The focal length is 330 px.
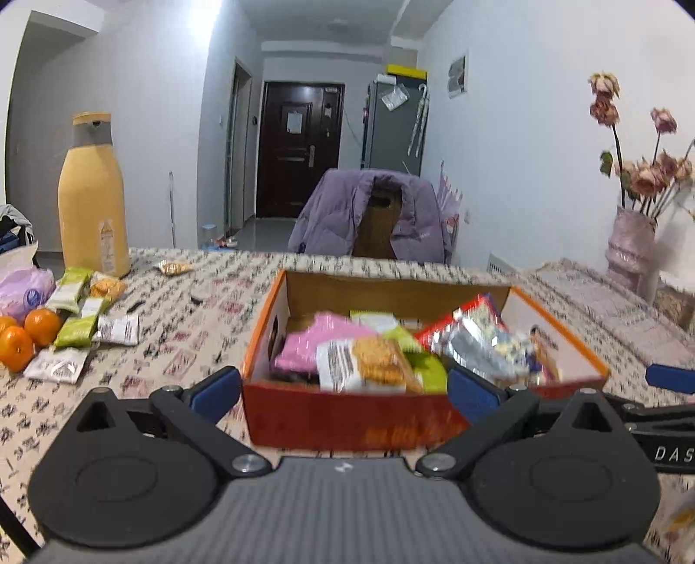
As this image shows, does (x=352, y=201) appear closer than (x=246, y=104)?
Yes

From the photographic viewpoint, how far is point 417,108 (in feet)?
8.862

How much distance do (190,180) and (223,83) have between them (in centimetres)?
110.7

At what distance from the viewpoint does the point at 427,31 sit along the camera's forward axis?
254.6 cm

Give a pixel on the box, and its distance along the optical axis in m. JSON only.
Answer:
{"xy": [348, 419], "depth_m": 0.213}

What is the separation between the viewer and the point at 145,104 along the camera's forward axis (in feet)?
6.798

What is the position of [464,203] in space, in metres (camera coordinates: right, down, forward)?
(0.768, -0.557, 1.951)

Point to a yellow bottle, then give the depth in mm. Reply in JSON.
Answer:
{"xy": [92, 197], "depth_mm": 403}

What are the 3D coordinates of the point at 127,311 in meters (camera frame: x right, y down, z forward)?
(-0.314, 0.032, 0.394)

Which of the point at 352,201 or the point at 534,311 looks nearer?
the point at 534,311

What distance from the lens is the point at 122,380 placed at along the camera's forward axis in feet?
0.869

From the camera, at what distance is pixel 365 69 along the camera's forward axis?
12.714 feet

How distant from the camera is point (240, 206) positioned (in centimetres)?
392.4

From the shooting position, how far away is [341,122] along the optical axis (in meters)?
4.267

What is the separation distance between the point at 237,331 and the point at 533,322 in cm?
37.7

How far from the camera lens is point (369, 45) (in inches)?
137.18

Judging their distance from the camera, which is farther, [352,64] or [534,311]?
[352,64]

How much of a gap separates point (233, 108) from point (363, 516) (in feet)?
13.151

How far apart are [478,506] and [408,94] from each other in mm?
3260
